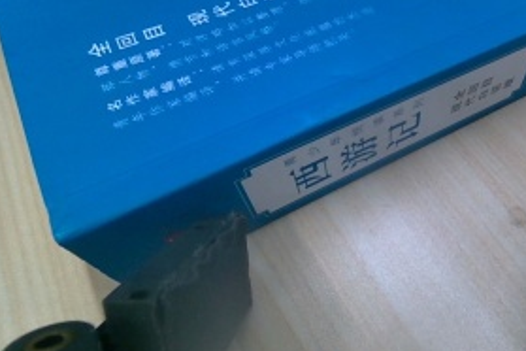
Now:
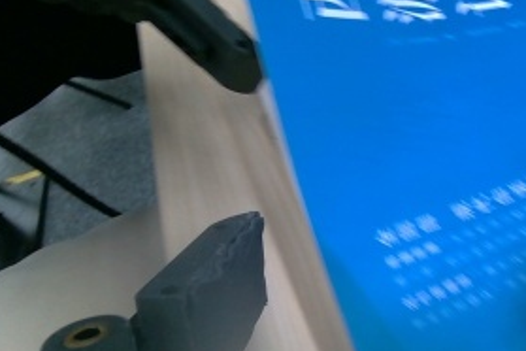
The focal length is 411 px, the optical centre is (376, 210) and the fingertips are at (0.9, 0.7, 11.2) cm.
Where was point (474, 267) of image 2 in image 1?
[201, 67]
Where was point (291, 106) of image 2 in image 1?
out of view
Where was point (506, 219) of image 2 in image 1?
[247, 21]
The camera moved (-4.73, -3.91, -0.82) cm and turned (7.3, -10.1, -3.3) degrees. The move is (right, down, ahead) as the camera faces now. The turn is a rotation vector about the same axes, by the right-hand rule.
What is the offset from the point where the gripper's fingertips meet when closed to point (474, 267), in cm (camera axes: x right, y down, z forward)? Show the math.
Same point in image 1: (201, 67)
Lens distortion: small
Without the rotation = (201, 67) rotated by (-7.3, 10.1, 3.3) degrees = (292, 123)
Shift in x = 292 − 474 = -182 px
Pixels from centre = 292 − 376 = -84 px
Depth = (focal length × move right − pixels from centre × move ahead) ÷ shift = (411 × (-4.73) − (-84) × (-0.82)) ÷ (-182) = (-1944.03 − 68.88) ÷ (-182) = -2012.91 ÷ (-182) = 11.1 cm
Right of the camera = (x − centre x) × depth ÷ focal length = (474 − 376) × 11.1 ÷ 411 = 2.6 cm
Down from the camera = (y − centre y) × depth ÷ focal length = (267 − 210) × 11.1 ÷ 411 = 1.5 cm
Offset = (right, down, depth) − fingertips = (2.6, 1.5, 11.1) − (0.9, 0.7, 11.2) = (1.7, 0.8, -0.1) cm
Would the fingertips close on that exact spot? yes
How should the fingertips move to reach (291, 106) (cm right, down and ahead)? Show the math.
Same point in image 1: out of view, so can't triangulate
Depth by eye ≈ 13.0 cm
Right of the camera = (x − centre x) × depth ÷ focal length = (291 − 376) × 13.0 ÷ 411 = -2.7 cm
Down from the camera = (y − centre y) × depth ÷ focal length = (106 − 210) × 13.0 ÷ 411 = -3.3 cm
Offset = (right, down, depth) − fingertips = (-2.7, -3.3, 13.0) − (0.9, 0.7, 11.2) = (-3.6, -4.0, 1.8) cm
Would the fingertips close on that exact spot? no
